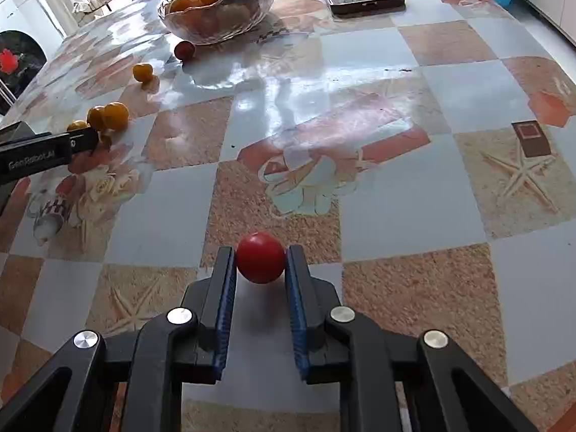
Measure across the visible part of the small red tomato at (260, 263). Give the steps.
Real span: about 2.0 cm
Edge pixels: (260, 231), (260, 284)
Span in the image = 284 - 231 = 53 px
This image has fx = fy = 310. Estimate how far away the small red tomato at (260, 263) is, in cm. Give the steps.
Distance from the camera = focal length * real span / span in the image = 310 * 2.0 / 53 = 11.7 cm
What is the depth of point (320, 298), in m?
0.087
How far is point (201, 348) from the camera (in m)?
0.068
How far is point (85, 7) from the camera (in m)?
1.313
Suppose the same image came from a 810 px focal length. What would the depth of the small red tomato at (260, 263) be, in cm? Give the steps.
Distance from the camera = focal length * real span / span in the image = 810 * 2.0 / 53 = 30.6 cm
